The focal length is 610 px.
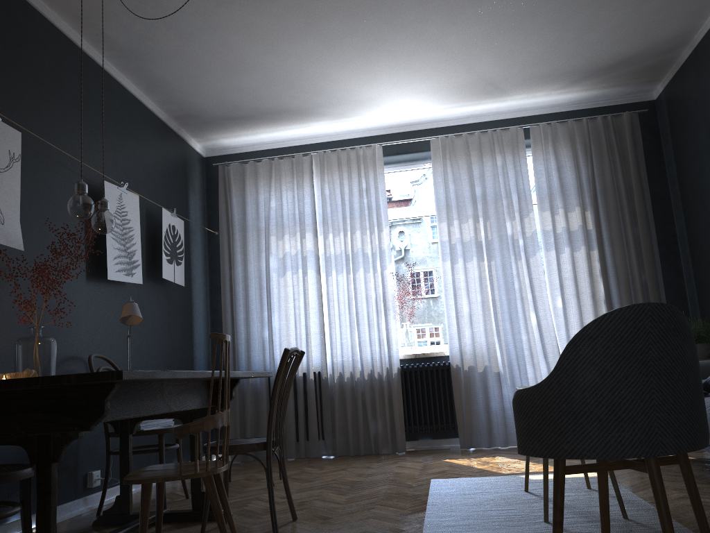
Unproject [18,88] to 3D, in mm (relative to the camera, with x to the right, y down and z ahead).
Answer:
(-1872, -1044, 3419)

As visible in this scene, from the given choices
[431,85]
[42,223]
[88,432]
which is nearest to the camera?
[42,223]

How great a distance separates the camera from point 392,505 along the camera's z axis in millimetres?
3139

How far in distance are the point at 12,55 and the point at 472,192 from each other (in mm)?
3630

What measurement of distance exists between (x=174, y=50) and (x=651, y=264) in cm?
412

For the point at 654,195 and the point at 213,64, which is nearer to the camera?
the point at 213,64

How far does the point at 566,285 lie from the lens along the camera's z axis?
5229mm

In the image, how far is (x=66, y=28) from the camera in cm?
391

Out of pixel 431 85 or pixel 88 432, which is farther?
pixel 431 85

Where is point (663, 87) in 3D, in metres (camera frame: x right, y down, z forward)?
(2.69, -1.64, 5.34)

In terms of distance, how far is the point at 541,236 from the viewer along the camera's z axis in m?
5.38

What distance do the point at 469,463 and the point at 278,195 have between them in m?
2.94

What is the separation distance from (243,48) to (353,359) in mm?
2680

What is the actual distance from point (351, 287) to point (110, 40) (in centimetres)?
271

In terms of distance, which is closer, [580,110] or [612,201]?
[612,201]

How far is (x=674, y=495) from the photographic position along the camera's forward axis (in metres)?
2.89

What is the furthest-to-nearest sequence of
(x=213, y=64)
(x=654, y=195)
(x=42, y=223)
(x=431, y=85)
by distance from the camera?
(x=654, y=195) → (x=431, y=85) → (x=213, y=64) → (x=42, y=223)

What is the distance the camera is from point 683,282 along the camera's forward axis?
5304 mm

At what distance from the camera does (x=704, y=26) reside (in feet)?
14.6

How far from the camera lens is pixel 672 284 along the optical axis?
17.4ft

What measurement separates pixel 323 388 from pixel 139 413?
10.3 feet

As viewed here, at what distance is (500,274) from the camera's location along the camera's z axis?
537 cm

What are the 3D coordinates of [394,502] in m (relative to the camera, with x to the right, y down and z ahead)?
(0.21, 1.18, 3.22)
